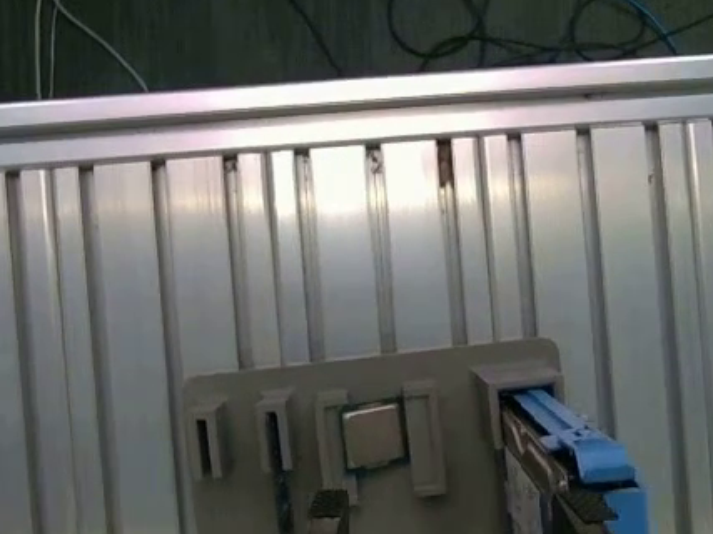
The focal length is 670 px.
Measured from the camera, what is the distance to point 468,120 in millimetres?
371

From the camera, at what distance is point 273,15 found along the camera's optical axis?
3.997 ft

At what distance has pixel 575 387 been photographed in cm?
36.6

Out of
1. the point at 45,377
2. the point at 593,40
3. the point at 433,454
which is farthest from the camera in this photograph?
the point at 593,40

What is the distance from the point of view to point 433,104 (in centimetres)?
37.2

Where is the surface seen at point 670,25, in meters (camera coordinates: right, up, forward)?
(0.591, 0.455, 1.193)

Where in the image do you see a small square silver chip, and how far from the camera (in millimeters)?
(371, 436), 354 millimeters

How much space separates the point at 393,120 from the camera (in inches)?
14.69

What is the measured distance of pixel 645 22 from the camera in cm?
119.5

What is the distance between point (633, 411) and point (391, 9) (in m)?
1.016

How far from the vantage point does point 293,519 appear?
0.360 meters

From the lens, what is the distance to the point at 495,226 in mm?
369

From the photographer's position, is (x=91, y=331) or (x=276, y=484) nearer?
(x=276, y=484)

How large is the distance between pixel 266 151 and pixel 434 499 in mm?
215

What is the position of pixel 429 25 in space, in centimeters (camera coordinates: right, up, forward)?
(13.6, 44.5, 120.9)

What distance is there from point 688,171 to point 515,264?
0.116 metres

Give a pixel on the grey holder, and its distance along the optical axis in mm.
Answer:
(456,372), 361 mm

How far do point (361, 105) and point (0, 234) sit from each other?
0.213 m

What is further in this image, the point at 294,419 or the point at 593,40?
the point at 593,40
